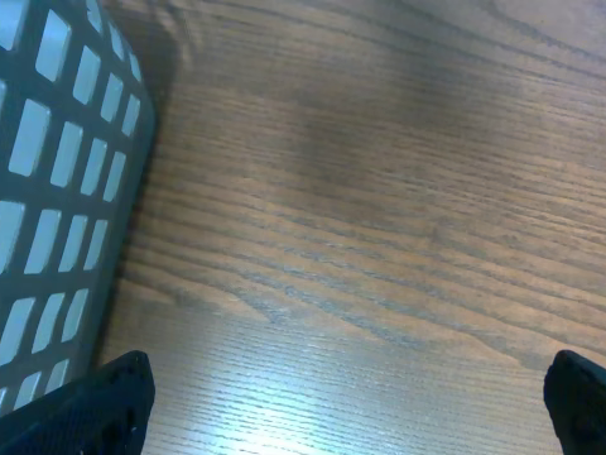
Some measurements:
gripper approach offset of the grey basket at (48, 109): 3.2 inches
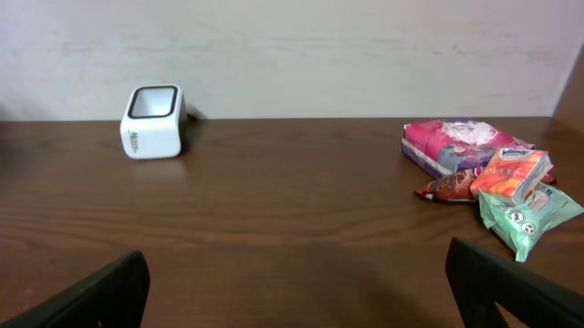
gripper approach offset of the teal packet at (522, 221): 7.1 inches
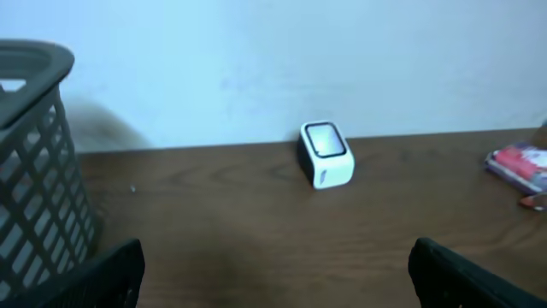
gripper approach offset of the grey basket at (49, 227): 5.4 inches
